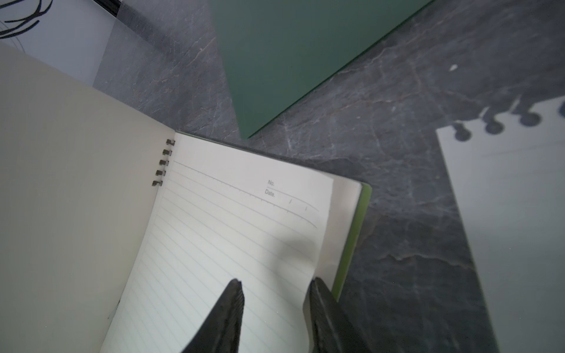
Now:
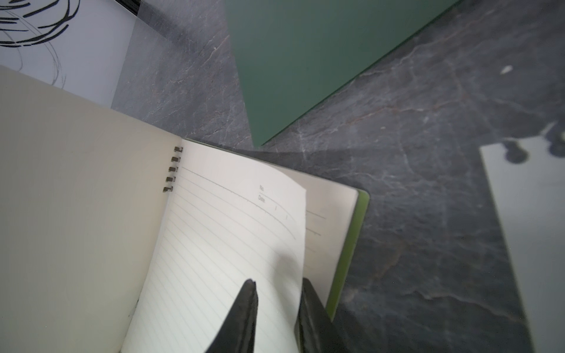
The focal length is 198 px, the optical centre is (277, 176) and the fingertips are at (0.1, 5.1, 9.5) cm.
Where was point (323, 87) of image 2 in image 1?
[305, 83]
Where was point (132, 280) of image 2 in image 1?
[116, 278]
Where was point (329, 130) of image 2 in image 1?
[312, 121]
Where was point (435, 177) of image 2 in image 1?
[402, 156]
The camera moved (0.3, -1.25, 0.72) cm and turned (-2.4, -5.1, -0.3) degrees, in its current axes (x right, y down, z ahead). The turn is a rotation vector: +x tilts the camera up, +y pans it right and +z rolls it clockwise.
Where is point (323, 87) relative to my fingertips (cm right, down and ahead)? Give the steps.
In image 1: (305, 83)
Lens distortion: small, but non-square pixels can throw off triangulation
Estimated depth: about 12.0 cm
Right of the camera: about 2.8 cm
Down from the camera: about -5.0 cm
From the fingertips = (right, down, depth) - fingertips = (2.8, -5.0, 12.0) - (0.1, 5.1, 9.5) = (2.7, -10.1, 2.5) cm
Would the fingertips close on that exact spot? no
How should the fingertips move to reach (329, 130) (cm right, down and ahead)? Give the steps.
In image 1: (312, 121)
Lens distortion: small
With the camera's turn undone = (312, 121) rotated by (2.4, 5.1, 0.3) degrees = (331, 111)
Shift in y = 111 - 130 = -19 px
Pixels from centre = 111 - 176 = -65 px
Depth = (focal length * move down - pixels from centre * move ahead) / shift = (198 * (-1.25) - (-65) * 0.72) / (-19) = (-247.5 - (-46.8)) / (-19) = -200.7 / (-19) = 10.6 cm
Right of the camera: about 2.8 cm
Down from the camera: about -2.3 cm
From the fingertips = (right, down, depth) - fingertips = (2.8, -2.3, 10.6) - (0.1, 5.1, 9.5) = (2.7, -7.4, 1.1) cm
Would the fingertips close on that exact spot? no
